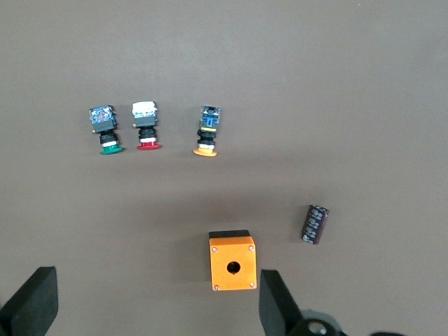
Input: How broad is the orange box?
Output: From the image, the width of the orange box is estimated at 7.0 cm.
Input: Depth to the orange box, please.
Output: The z-distance from the camera to the orange box is 55.5 cm.
